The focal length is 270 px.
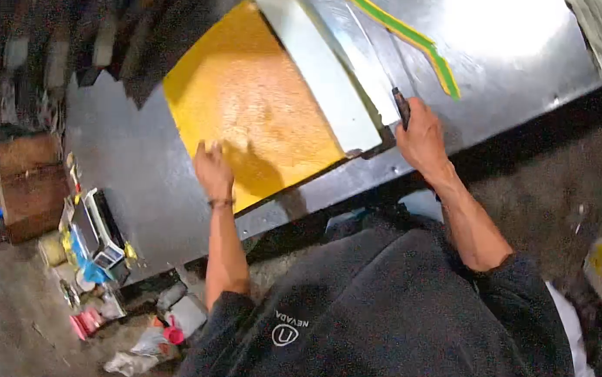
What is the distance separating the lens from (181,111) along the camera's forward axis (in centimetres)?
61.2

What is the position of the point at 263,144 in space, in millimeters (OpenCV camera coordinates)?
(-78, -93, 551)

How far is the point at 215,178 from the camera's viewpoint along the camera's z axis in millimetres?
466

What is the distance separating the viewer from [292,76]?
502mm

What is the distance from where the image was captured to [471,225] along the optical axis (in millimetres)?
321

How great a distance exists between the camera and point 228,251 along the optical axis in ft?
1.363

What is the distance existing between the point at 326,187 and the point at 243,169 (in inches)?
7.31

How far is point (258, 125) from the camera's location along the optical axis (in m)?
0.549

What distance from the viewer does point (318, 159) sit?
1.695 feet

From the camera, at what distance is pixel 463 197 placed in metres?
0.331

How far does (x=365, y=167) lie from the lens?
519 millimetres

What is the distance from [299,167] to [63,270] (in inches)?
94.53

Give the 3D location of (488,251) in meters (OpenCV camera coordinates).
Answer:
(0.274, 0.087, 0.309)

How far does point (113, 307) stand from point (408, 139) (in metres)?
1.814

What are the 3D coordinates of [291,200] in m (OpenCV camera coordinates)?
(-0.020, 0.027, 0.589)
